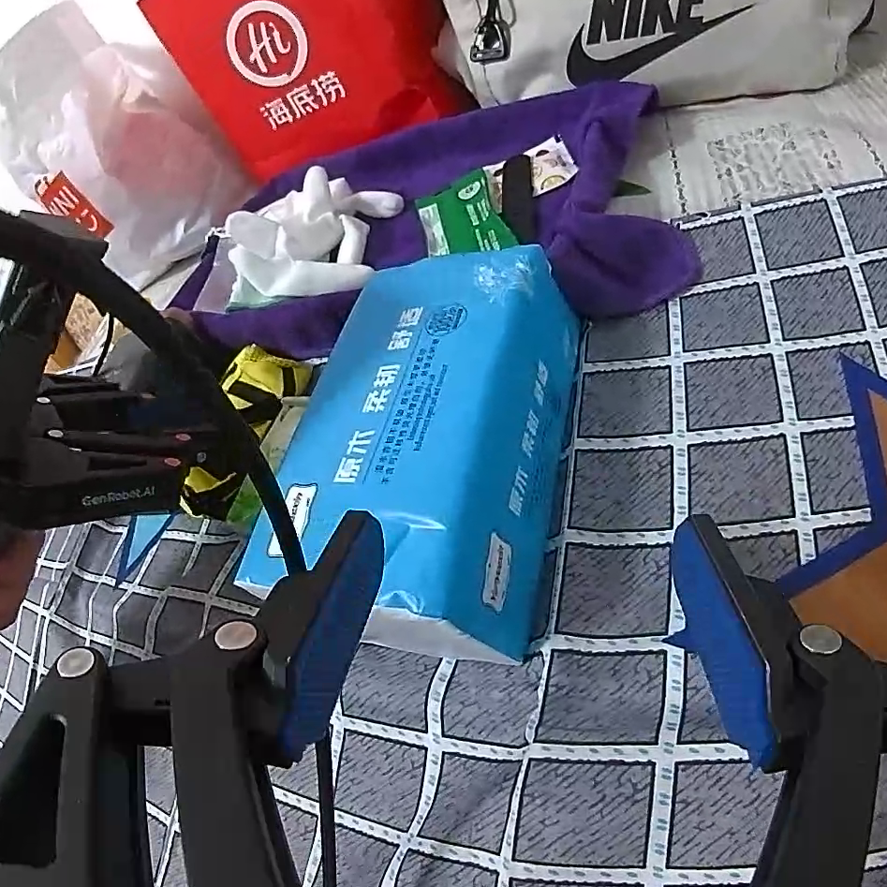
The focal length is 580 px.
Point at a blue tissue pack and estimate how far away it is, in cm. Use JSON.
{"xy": [436, 421], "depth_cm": 18.1}
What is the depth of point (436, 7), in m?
0.438
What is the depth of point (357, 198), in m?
0.397
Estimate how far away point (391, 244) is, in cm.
37.8
